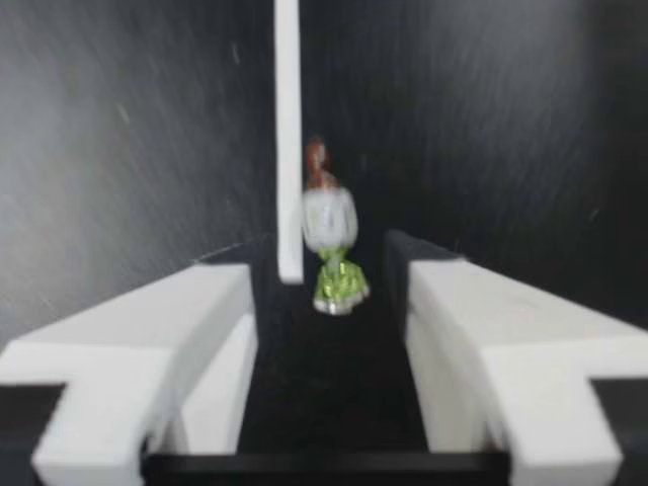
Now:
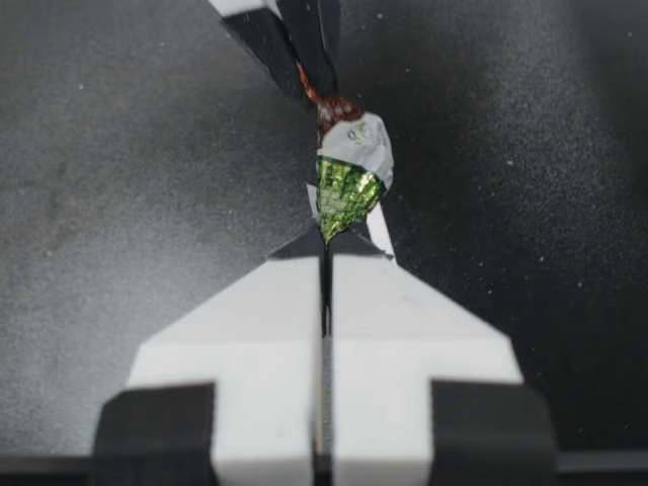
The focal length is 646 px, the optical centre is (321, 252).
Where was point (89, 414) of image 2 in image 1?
out of view
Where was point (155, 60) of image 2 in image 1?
out of view
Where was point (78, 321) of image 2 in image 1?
out of view
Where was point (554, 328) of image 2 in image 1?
[460, 136]
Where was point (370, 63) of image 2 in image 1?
out of view
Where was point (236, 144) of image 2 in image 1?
out of view
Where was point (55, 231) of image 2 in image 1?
out of view
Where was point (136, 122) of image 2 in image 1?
out of view
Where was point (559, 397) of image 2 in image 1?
[444, 213]
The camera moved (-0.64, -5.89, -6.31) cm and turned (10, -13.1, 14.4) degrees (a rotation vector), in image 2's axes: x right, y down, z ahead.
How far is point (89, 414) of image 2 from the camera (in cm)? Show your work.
Match in image 1: out of view, so can't triangulate
Depth by eye ≈ 36.0 cm
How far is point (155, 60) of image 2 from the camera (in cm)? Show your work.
Match in image 1: out of view, so can't triangulate
Depth by eye ≈ 41.0 cm
